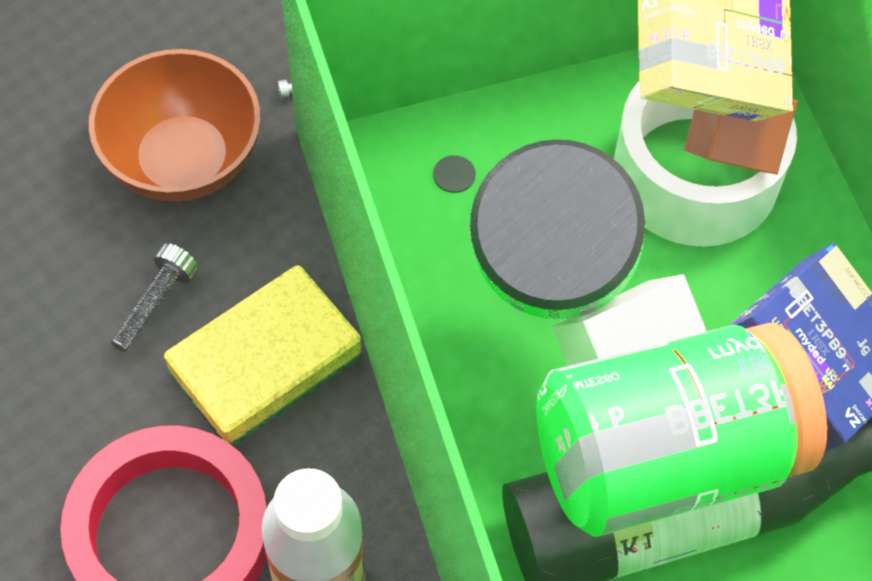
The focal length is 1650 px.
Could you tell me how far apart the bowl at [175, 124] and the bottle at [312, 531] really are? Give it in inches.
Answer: around 12.8 inches
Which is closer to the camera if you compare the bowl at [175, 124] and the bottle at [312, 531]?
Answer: the bottle
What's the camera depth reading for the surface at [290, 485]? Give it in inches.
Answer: around 29.4 inches
